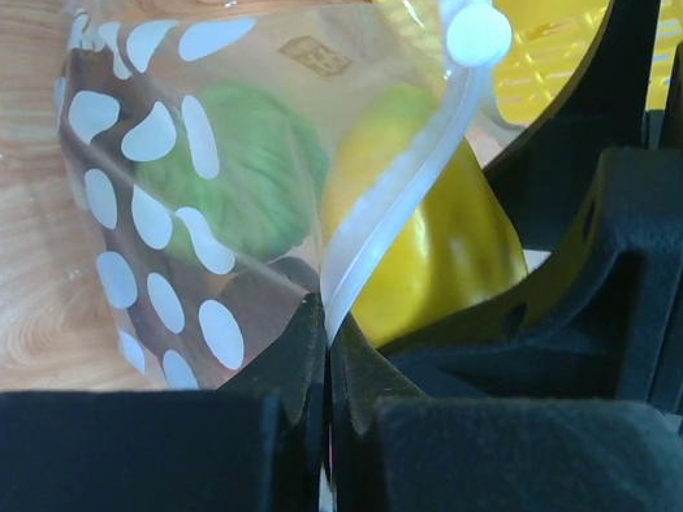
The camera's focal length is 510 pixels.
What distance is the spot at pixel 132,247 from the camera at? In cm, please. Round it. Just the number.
23
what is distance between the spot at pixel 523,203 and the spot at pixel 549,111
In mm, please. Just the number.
36
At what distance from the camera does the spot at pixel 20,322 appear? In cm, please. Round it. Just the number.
29
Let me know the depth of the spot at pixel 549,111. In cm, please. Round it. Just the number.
17
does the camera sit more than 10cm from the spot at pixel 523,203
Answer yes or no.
Yes
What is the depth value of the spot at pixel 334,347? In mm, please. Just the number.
105
